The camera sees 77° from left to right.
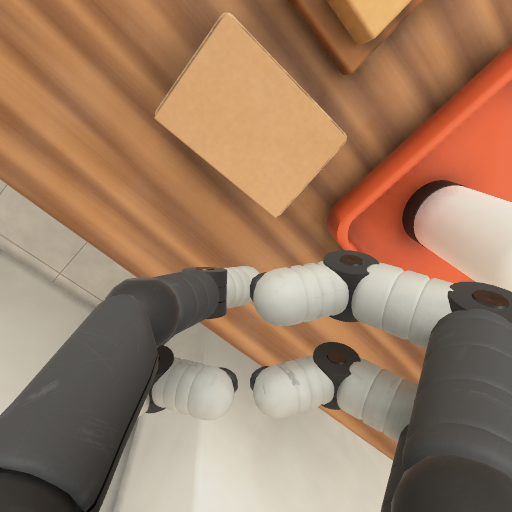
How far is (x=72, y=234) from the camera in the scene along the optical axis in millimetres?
1161

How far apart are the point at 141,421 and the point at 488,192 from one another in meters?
1.136

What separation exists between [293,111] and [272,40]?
0.308ft

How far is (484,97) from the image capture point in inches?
11.19

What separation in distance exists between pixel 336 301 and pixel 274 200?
0.649 feet

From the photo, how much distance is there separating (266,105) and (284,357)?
32.8 cm

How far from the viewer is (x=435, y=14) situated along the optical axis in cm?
29.3

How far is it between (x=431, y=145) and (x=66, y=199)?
363 millimetres

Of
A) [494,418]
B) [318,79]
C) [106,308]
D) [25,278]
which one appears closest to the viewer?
[494,418]

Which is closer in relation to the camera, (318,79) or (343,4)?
(343,4)

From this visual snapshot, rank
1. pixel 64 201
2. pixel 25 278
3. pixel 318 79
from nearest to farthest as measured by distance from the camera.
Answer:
pixel 318 79
pixel 64 201
pixel 25 278

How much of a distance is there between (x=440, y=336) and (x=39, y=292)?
1.362 metres

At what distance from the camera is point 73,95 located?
0.294 metres

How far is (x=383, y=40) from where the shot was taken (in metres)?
0.280

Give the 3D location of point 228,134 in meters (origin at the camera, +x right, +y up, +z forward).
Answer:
(-0.022, 0.095, 0.251)

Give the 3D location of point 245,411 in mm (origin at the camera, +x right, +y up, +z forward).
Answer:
(-32, -474, 980)

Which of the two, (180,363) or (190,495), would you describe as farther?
(190,495)

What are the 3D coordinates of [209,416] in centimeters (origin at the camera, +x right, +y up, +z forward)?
(-1.4, -5.0, 9.9)

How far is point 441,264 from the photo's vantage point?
0.397 meters

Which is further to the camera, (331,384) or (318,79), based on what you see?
(318,79)

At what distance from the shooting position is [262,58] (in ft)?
0.761

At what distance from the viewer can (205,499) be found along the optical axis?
66.9 centimetres

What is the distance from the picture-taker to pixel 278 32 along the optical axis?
0.288 m
